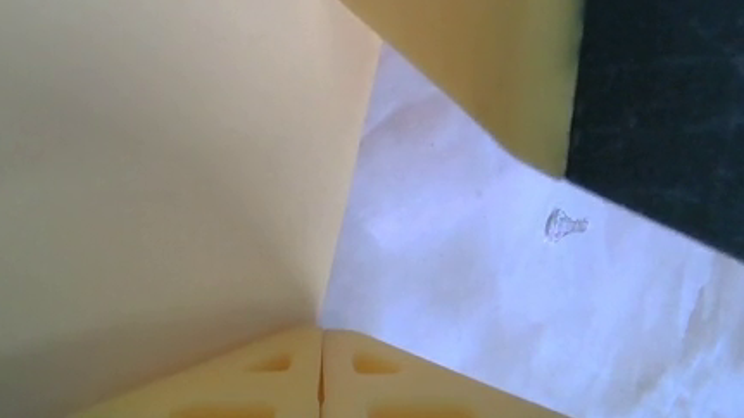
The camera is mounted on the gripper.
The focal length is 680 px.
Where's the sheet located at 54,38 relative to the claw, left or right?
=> I'm going with left.
